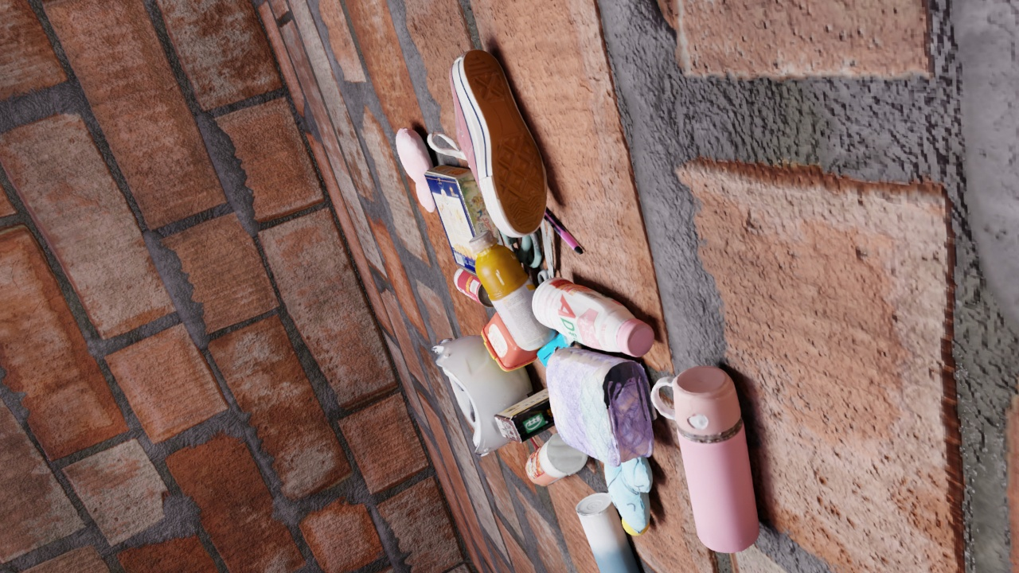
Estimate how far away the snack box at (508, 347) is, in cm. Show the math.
Edge pixels: (486, 323), (530, 364)
Actual span parallel to the image plane ≈ 9.8 cm
Apparent span = √((530 - 486)² + (364 - 323)²) = 60 px
Focal length ≈ 730 px
Depth = focal length · actual span / apparent span = 730 · 9.8 / 60 = 119.2 cm
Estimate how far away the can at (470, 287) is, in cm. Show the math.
Edge pixels: (453, 279), (493, 305)
Actual span parallel to the image plane ≈ 8.7 cm
Apparent span = √((493 - 453)² + (305 - 279)²) = 48 px
Depth = focal length · actual span / apparent span = 730 · 8.7 / 48 = 132.3 cm
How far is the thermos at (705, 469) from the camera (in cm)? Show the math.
Edge pixels: (685, 369), (745, 548)
Actual span parallel to the image plane ≈ 19.3 cm
Apparent span = √((745 - 685)² + (548 - 369)²) = 189 px
Depth = focal length · actual span / apparent span = 730 · 19.3 / 189 = 74.5 cm
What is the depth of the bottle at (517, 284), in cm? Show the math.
Edge pixels: (480, 234), (541, 347)
Actual span parallel to the image plane ≈ 19.1 cm
Apparent span = √((541 - 480)² + (347 - 234)²) = 128 px
Depth = focal length · actual span / apparent span = 730 · 19.1 / 128 = 108.9 cm
